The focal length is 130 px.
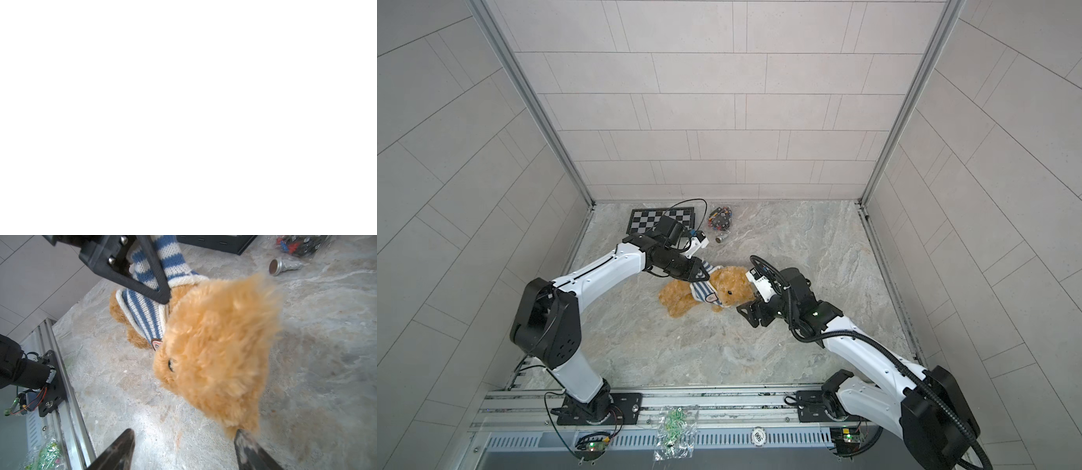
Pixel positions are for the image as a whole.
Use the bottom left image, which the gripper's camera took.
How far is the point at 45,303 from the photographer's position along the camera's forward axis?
0.511 meters

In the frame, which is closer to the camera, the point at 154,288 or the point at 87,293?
the point at 154,288

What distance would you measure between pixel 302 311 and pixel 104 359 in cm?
42.8

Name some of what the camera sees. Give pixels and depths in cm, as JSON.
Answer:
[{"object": "knit", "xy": [146, 314], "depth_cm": 16.7}]

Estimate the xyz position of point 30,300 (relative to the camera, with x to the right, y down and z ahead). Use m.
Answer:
(-0.549, -0.212, 0.485)

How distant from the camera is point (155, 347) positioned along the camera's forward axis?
181mm

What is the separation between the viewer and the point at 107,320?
15.84 inches

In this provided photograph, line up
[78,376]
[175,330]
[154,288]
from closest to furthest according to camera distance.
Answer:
1. [175,330]
2. [154,288]
3. [78,376]

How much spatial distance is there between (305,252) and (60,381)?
0.619 meters

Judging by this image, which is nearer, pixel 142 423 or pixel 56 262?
pixel 142 423

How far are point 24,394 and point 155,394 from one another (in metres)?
0.380

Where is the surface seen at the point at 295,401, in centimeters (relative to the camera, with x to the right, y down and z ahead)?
(15.9, 5.2, 18.4)

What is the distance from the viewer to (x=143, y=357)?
30.0cm

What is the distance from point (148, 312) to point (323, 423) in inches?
10.10

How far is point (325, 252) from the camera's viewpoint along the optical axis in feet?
0.847

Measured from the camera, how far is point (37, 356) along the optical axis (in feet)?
1.282

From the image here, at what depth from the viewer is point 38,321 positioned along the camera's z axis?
0.526 metres

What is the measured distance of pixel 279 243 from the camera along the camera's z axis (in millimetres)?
298
